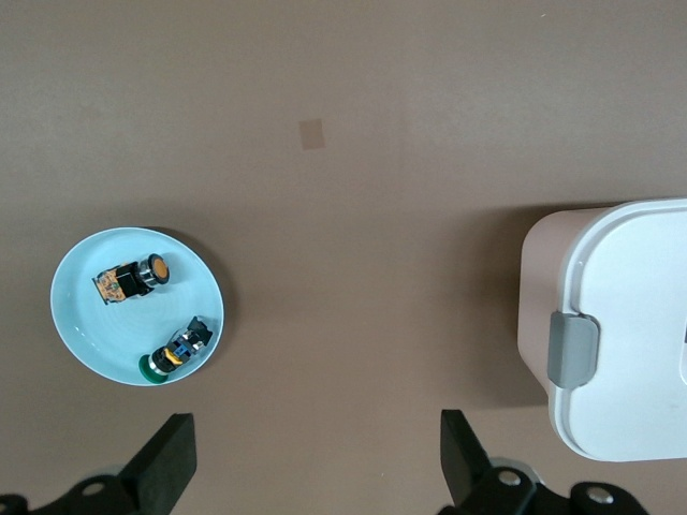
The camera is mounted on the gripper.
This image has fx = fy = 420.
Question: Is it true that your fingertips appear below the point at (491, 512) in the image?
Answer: No.

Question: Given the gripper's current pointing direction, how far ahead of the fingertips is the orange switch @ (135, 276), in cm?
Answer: Around 27.4 centimetres forward.

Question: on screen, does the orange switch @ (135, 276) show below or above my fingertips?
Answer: The orange switch @ (135, 276) appears above the fingertips in the image.

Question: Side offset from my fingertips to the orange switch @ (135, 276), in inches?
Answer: 8.3 inches left to line up with the orange switch @ (135, 276).

